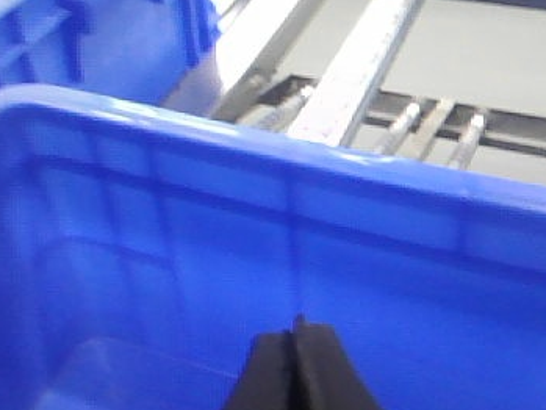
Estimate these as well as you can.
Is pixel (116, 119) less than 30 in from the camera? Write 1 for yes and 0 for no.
1
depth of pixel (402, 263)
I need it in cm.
I'd estimate 31.1 cm.
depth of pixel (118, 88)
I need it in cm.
It's 53.0 cm away.
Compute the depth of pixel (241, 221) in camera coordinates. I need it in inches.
Roughly 13.0 in.
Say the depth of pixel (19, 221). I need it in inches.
14.2 in, roughly.
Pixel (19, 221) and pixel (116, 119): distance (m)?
approx 0.079 m
